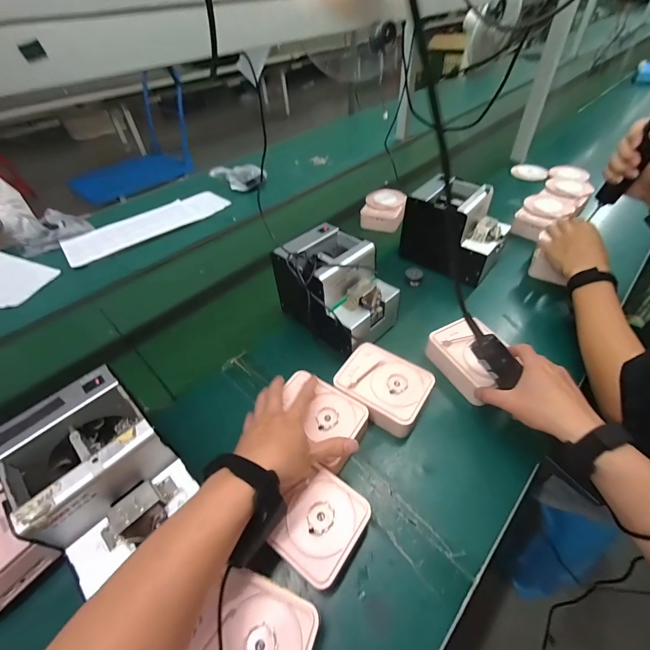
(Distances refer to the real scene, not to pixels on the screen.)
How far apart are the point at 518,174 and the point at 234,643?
1234 mm

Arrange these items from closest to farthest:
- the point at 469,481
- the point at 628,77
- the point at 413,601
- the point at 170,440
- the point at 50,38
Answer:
1. the point at 50,38
2. the point at 413,601
3. the point at 469,481
4. the point at 170,440
5. the point at 628,77

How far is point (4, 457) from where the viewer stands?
319 mm

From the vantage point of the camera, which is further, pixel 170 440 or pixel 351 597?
pixel 170 440

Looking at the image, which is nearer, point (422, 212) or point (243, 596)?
point (243, 596)

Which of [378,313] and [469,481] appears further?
[378,313]

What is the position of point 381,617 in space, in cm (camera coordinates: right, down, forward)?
(5.9, 30.2, 34.1)

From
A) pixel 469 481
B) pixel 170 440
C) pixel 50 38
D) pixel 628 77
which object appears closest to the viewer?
pixel 50 38

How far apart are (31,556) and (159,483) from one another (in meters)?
0.151

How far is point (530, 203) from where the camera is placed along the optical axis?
30.75 inches

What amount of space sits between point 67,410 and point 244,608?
10.52 inches

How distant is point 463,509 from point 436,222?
0.491 meters

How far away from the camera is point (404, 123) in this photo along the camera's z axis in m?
1.222

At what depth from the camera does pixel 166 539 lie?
24.6 centimetres

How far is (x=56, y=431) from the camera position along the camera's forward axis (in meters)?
0.353

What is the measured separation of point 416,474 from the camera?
0.431 m

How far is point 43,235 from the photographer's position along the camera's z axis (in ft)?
2.834

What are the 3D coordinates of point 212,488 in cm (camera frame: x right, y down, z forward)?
(-9.8, 14.2, 28.6)

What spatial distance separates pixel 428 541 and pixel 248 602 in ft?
0.669

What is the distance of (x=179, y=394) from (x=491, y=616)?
3.386 ft

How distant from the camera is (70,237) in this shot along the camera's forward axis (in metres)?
0.880

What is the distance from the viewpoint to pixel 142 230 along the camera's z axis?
2.997ft

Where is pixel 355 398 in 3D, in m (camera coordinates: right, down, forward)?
(0.043, 0.103, 0.466)
